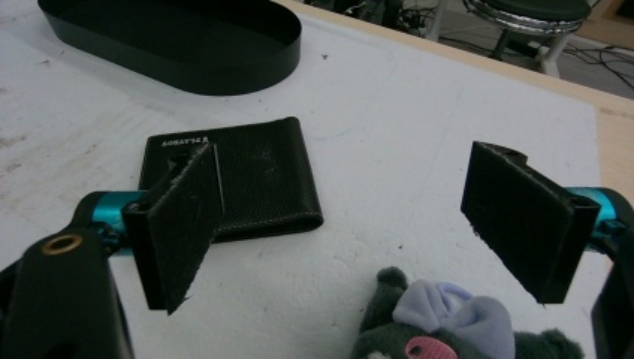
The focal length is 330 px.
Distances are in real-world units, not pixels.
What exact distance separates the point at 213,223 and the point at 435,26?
186.0 centimetres

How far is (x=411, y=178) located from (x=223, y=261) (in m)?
0.144

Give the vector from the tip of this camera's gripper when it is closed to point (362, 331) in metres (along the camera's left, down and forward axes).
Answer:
(-0.013, 0.065, 0.040)

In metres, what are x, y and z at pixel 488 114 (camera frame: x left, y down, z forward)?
(-0.159, -0.060, 0.300)

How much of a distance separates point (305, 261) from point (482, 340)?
0.326ft

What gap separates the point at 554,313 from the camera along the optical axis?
18.0 centimetres

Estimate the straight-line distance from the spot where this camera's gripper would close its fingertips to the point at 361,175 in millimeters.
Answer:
130

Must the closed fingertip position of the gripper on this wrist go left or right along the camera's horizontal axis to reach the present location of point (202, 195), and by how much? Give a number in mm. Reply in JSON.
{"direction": "left", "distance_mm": 40}

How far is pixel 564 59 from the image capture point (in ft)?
5.370

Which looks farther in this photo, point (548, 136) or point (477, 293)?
point (548, 136)

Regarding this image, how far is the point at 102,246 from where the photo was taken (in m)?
0.064

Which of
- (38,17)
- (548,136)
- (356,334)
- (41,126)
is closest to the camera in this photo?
(356,334)

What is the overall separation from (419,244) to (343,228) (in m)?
0.049

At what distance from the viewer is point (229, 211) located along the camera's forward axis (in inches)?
7.70

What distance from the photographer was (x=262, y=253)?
0.194 meters

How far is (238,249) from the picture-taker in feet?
0.640

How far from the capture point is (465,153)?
26.3cm

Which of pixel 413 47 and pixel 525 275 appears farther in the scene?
pixel 413 47

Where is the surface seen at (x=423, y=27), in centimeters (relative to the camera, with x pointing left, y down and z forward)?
(-60.4, -85.2, 182.0)

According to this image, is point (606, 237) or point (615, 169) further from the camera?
point (615, 169)

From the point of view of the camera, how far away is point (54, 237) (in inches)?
2.57

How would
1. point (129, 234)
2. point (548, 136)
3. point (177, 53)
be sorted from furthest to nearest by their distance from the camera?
point (177, 53)
point (548, 136)
point (129, 234)

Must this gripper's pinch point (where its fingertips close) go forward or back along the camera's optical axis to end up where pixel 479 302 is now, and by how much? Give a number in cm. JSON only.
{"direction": "forward", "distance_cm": 2.1}

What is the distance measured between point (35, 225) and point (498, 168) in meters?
0.249

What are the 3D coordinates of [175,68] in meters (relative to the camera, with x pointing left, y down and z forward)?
(0.122, -0.096, 0.280)

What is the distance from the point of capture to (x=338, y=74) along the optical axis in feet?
1.082

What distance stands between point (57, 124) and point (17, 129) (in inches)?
1.07
